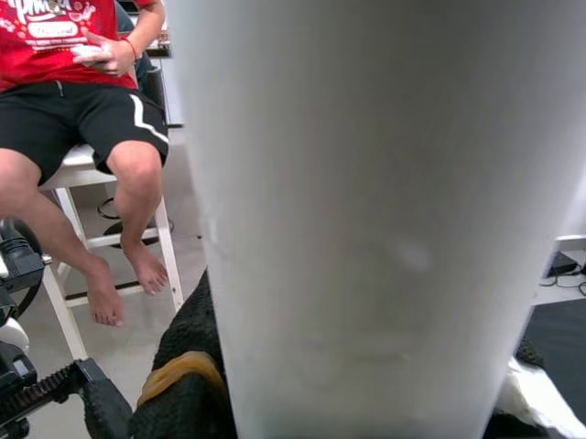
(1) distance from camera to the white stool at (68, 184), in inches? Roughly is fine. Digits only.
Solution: 37
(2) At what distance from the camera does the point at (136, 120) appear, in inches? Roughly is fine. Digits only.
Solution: 38
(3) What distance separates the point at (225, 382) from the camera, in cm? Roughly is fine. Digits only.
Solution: 7
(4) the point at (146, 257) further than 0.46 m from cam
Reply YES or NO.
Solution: YES
